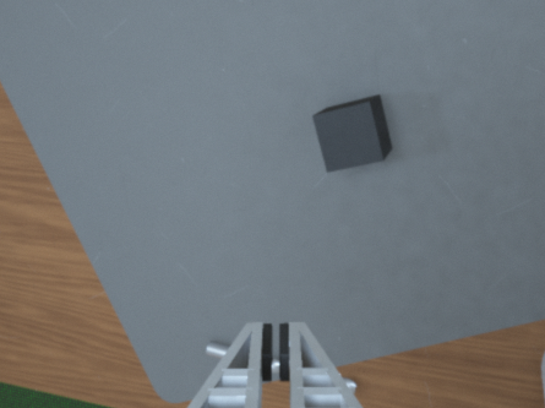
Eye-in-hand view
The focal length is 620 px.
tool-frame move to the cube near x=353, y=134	Right: 1.5 inches; up: 0.4 inches; forward: 6.7 inches.
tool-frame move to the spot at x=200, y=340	Left: 2.2 inches; down: 5.9 inches; forward: 8.8 inches.
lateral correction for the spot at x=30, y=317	Left: 7.5 inches.
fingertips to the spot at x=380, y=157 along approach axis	6.5 inches.
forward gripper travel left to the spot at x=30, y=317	10.6 inches.
